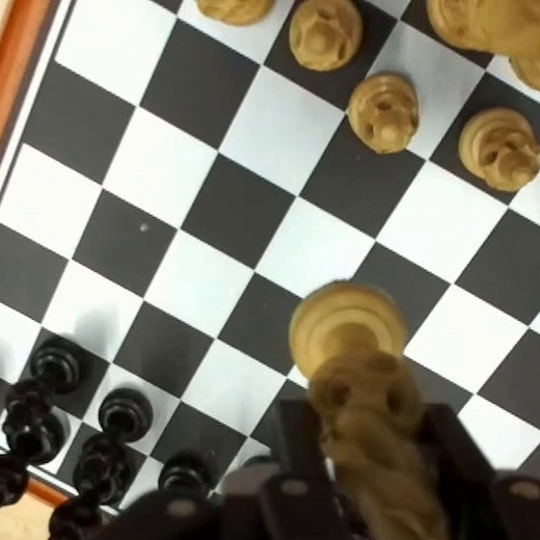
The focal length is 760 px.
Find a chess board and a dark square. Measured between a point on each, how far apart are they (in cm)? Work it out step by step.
Chess board: pixel (171, 193), depth ≈ 34.0 cm
Dark square: pixel (241, 206), depth ≈ 33.6 cm
Gap in the image plane ≈ 3.2 cm
Depth gap = 34.0 − 33.6 = 0.4 cm
Total distance = √(gap in the image plane² + depth gap²) = √(3.2² + 0.4²) = 3.2 cm
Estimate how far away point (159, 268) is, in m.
0.356
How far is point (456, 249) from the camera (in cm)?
32.8
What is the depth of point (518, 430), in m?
0.359
